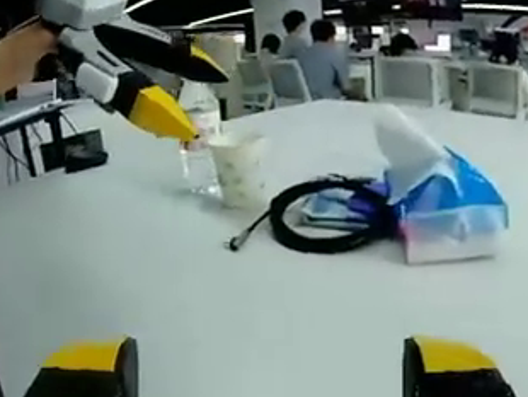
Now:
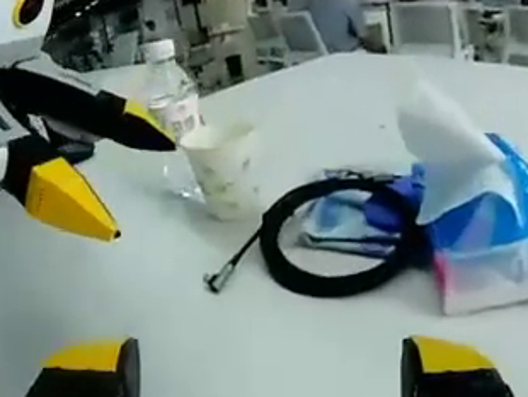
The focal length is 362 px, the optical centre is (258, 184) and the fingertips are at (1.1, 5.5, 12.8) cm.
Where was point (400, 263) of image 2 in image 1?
[376, 234]
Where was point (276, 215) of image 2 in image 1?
[281, 201]
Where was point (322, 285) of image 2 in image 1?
[316, 245]
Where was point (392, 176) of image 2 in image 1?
[369, 178]
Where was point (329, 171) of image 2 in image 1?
[320, 176]
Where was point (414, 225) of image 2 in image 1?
[386, 206]
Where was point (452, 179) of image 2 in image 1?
[412, 173]
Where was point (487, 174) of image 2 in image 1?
[437, 165]
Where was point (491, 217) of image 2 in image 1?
[438, 190]
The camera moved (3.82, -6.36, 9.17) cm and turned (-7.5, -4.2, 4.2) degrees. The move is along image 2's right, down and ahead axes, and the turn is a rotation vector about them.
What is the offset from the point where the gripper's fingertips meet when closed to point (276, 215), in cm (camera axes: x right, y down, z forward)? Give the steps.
In image 1: (281, 201)
Lens distortion: small
Corrected for the turn = (281, 201) rotated by (7.5, 4.2, -4.2) degrees = (307, 151)
Parallax in y = 151 − 215 = -64 px
Pixels from centre = 151 − 184 = -33 px
Depth = (focal length × move down − pixels from centre × move ahead) ÷ parallax = (362 × (-6.36) − (-33) × 9.17) ÷ (-64) = (-2302.32 − (-302.61)) ÷ (-64) = -1999.71 ÷ (-64) = 31.2 cm
Right of the camera = (x − centre x) × depth ÷ focal length = (276 − 258) × 31.2 ÷ 362 = 1.6 cm
Down from the camera = (y − centre y) × depth ÷ focal length = (215 − 184) × 31.2 ÷ 362 = 2.7 cm
Offset = (right, down, depth) − fingertips = (1.6, 2.7, 31.2) − (1.1, 5.5, 12.8) = (0.5, -2.8, 18.4) cm
Between the fingers? no
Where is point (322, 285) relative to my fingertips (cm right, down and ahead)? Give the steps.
In image 1: (316, 245)
Lens distortion: small
Corrected for the turn = (316, 245) rotated by (7.5, 4.2, -4.2) degrees = (345, 192)
Parallax in y = 192 − 285 = -93 px
Pixels from centre = 192 − 184 = 8 px
Depth = (focal length × move down − pixels from centre × move ahead) ÷ parallax = (362 × (-6.36) − 8 × 9.17) ÷ (-93) = (-2302.32 − 73.36) ÷ (-93) = -2375.68 ÷ (-93) = 25.5 cm
Right of the camera ≈ 4.7 cm
Down from the camera ≈ 7.4 cm
Offset = (right, down, depth) − fingertips = (4.7, 7.4, 25.5) − (1.1, 5.5, 12.8) = (3.6, 1.9, 12.7) cm
Between the fingers? no
